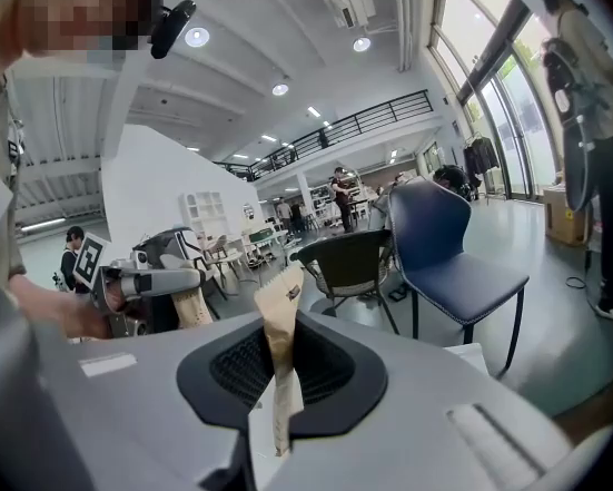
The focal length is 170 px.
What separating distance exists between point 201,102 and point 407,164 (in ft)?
26.392

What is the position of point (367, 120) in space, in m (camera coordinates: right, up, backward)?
(1.995, 3.816, -4.354)

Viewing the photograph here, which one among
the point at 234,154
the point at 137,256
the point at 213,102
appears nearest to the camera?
the point at 137,256

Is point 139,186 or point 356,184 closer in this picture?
point 139,186

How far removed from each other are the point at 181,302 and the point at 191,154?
4538mm

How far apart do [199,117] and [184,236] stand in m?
5.357

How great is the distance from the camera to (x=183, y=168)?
2946 mm

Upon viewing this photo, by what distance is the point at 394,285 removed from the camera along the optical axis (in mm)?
1430

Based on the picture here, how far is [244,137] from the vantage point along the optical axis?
554.5 cm

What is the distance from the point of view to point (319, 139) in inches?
204.87

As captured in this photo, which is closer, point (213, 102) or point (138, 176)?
point (138, 176)

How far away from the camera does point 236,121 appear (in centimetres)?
512.8

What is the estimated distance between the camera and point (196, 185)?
127.45 inches

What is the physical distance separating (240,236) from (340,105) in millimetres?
5258

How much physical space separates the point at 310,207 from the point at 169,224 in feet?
13.753

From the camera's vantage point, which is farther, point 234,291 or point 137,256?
point 234,291

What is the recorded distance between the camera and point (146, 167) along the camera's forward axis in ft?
7.148

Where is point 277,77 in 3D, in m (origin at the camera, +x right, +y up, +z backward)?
(-0.818, 5.420, -3.906)

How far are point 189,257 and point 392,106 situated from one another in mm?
6343

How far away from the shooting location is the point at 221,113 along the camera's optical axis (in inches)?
177.79

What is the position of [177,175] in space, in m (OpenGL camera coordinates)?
(-2.746, 1.467, -2.819)

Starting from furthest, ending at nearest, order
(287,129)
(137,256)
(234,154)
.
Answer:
(234,154) → (287,129) → (137,256)

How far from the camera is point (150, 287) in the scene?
14.8 cm
